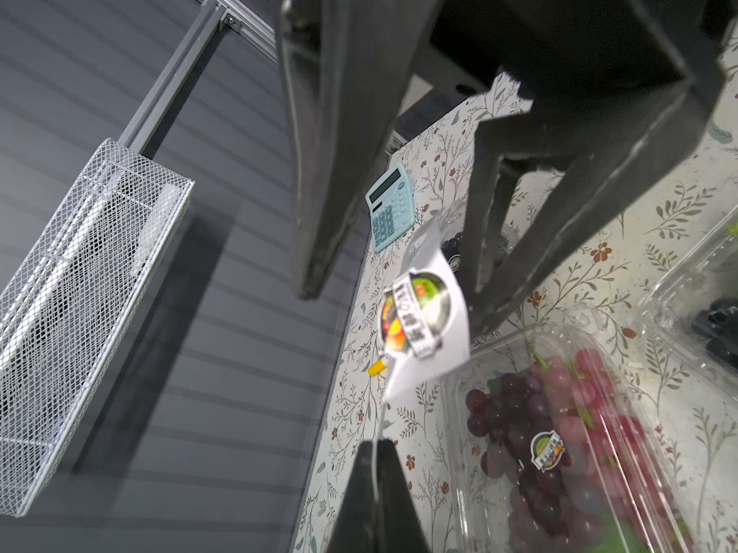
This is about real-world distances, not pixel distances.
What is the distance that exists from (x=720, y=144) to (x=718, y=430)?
0.222m

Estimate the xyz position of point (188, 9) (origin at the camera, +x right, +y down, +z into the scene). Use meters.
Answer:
(-0.347, -0.480, 0.619)

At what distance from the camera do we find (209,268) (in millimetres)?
582

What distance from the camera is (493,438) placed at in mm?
279

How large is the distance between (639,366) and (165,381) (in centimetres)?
60.9

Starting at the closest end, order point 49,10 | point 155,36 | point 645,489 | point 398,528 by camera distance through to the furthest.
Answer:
point 398,528
point 645,489
point 49,10
point 155,36

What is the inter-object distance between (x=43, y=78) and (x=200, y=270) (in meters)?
0.336

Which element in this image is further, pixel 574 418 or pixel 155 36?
pixel 155 36

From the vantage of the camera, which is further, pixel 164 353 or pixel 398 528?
pixel 164 353

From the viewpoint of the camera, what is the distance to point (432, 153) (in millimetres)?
655

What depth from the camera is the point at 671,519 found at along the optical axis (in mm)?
198

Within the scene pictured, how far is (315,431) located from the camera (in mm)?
643

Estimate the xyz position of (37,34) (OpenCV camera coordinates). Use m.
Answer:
(-0.496, -0.339, 0.486)

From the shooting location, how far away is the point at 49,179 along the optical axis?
1.540 feet

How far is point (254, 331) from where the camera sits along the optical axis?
608mm

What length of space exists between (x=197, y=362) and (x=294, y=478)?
0.882 feet

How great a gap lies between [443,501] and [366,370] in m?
0.234

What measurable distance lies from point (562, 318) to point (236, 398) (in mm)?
522

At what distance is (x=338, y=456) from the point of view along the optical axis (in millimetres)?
534

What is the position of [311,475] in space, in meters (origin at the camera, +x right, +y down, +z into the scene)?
(-0.101, 0.330, 0.576)

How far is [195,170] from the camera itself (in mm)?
592

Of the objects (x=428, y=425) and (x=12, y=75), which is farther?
(x=12, y=75)

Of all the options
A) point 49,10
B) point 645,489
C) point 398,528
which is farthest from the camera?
point 49,10
